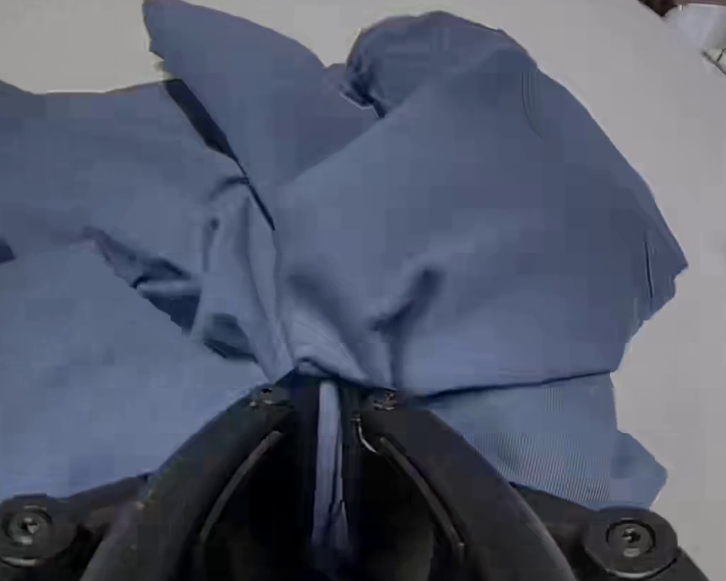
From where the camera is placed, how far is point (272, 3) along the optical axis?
21.0 centimetres

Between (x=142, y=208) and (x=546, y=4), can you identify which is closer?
(x=142, y=208)

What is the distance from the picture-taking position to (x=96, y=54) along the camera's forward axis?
16.9cm

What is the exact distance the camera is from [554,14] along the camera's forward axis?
27.5 cm

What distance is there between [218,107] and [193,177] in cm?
3.3

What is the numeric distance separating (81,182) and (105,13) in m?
0.16

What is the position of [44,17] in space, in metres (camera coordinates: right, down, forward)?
(-0.242, -0.191, 0.184)

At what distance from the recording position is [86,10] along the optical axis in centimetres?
19.0

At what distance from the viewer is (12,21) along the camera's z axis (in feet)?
0.59

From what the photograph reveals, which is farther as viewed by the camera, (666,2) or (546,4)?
(666,2)

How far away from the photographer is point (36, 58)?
0.16 meters

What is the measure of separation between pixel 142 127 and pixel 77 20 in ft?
0.48

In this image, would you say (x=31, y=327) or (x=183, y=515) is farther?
(x=31, y=327)

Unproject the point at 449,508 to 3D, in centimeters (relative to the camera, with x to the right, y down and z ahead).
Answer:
(1.5, 3.9, 6.5)

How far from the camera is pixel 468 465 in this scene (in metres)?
0.07

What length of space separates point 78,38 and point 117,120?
0.10 meters

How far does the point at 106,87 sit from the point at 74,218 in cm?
7.9

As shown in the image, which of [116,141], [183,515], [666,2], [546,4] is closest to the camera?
[183,515]

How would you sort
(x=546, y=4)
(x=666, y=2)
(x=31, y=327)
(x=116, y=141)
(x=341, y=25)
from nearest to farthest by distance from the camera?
(x=31, y=327) < (x=116, y=141) < (x=341, y=25) < (x=546, y=4) < (x=666, y=2)

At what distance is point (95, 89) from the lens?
6.15 inches

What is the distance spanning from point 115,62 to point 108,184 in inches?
3.55

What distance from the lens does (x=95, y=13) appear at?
0.620ft

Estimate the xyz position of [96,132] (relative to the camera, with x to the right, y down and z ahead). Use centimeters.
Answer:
(-12.4, -6.8, 14.8)
